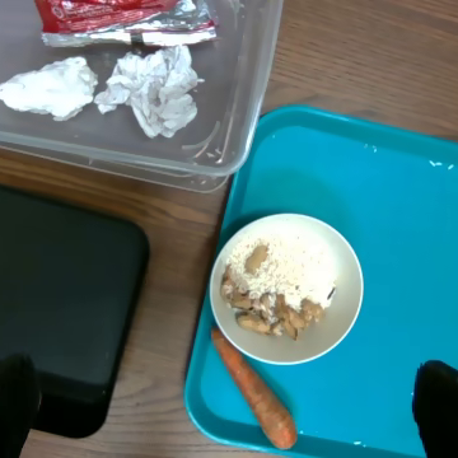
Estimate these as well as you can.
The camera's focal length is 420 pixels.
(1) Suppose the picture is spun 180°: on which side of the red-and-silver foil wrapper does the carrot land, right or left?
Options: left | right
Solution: left
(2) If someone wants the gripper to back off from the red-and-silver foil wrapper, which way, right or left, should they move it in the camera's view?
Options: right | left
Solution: right
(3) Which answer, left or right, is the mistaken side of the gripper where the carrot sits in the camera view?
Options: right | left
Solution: left
